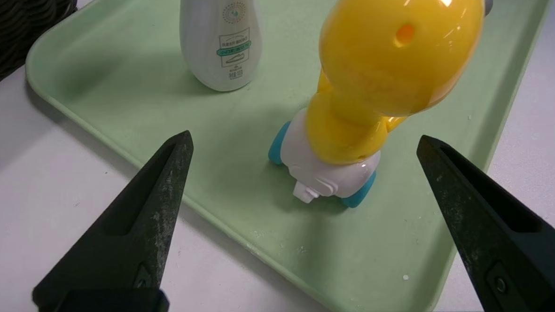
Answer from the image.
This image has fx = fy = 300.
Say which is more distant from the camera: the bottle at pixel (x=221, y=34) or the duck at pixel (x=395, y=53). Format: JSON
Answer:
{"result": "bottle"}
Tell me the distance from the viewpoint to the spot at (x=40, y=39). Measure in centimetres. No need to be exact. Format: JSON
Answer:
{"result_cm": 18}
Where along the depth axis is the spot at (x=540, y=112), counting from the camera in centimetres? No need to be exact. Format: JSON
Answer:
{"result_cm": 22}
